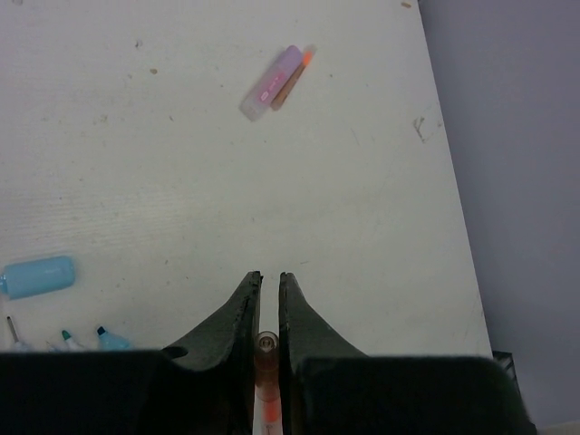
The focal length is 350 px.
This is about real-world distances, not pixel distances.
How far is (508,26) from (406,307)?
1.698 ft

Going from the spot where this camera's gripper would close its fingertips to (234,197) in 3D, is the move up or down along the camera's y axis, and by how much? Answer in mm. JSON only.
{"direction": "up", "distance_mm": 48}

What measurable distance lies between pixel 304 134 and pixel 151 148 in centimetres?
18.9

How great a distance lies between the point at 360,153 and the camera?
502 mm

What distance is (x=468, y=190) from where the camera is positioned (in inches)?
27.52

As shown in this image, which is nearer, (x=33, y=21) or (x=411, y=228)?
(x=33, y=21)

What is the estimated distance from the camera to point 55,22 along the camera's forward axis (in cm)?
28.9

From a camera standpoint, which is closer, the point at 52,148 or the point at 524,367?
the point at 52,148

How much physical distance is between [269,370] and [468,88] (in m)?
0.715

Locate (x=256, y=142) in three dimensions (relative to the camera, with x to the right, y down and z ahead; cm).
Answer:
(-4.3, -8.7, 39.5)

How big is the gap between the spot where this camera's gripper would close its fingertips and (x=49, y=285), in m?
0.200

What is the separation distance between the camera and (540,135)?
1.956 feet

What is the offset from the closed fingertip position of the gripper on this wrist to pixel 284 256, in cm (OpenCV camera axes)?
(-0.5, 1.7, 24.9)

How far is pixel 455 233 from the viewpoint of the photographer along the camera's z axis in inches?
24.93

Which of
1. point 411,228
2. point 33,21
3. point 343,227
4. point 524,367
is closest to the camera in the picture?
point 33,21

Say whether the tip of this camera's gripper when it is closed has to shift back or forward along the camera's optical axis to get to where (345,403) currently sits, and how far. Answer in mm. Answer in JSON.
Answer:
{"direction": "back", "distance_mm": 114}

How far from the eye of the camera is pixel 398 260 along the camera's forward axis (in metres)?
0.522

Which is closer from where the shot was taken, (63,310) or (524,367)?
(63,310)

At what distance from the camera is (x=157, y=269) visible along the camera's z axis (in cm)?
31.2

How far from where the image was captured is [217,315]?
0.098 metres

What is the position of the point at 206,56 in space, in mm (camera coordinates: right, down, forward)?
(-95, -173, 371)

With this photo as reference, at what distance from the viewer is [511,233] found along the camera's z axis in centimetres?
65.2

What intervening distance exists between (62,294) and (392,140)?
0.475 metres

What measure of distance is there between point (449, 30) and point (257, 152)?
538 millimetres

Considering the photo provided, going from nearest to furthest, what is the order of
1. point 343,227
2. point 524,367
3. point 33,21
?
point 33,21
point 343,227
point 524,367

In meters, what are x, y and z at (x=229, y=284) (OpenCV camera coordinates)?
(-0.066, 0.064, 0.353)

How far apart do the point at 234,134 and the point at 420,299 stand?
1.225ft
